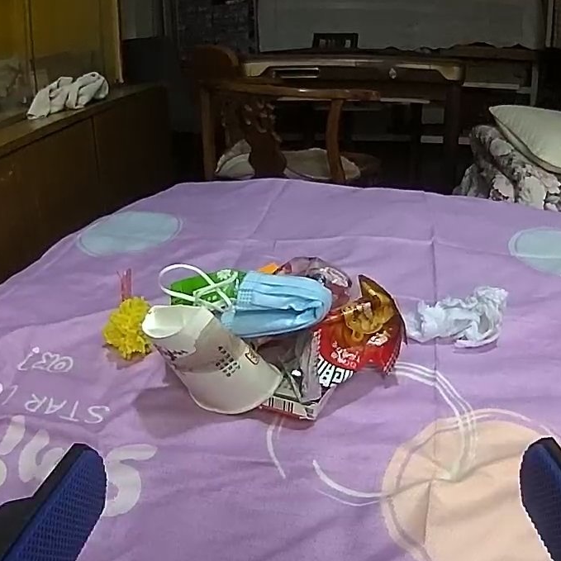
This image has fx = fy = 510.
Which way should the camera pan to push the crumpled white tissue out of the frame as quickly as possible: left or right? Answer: Left
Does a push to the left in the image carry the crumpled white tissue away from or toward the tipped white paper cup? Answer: Toward
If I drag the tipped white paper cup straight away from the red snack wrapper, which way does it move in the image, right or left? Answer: Left
